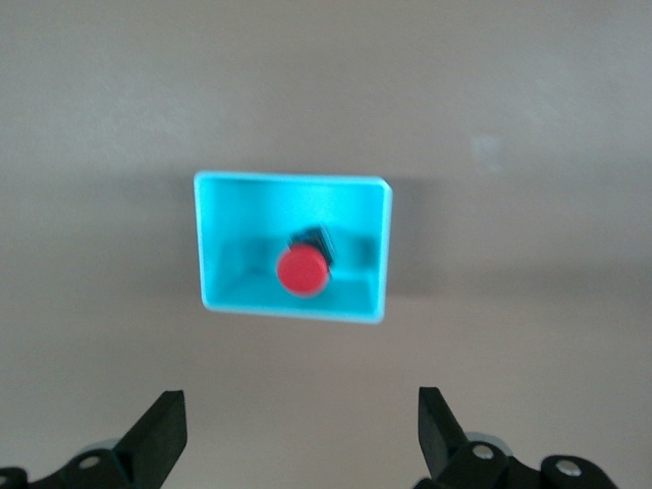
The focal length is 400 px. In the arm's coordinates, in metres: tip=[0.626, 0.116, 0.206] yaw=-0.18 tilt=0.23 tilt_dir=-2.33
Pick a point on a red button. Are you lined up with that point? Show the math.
Red button: pixel (302, 271)
Spot straight below the gripper: (346, 252)
Offset right in the picture ≈ -0.026 m
Offset up in the picture ≈ 0.008 m (measured parallel to the ground, though from here the point appears below the landing spot)
Picture right, in the arm's axes = (cos(yaw), sin(yaw)) = (cos(-0.18), sin(-0.18)) = (0.984, -0.179)
Picture up, in the arm's axes = (-sin(yaw), cos(yaw)) = (0.179, 0.984)
Move = offset right × picture right + offset up × picture up = -0.026 × (0.984, -0.179) + 0.008 × (0.179, 0.984) = (-0.024, 0.013) m
New position = tip + move = (0.626, 0.116) + (-0.024, 0.013) = (0.602, 0.129) m
Distance to move = √((-0.024)² + 0.013²) = 0.027 m
Lined up (within 0.02 m)? 0.027 ≥ 0.02, so no
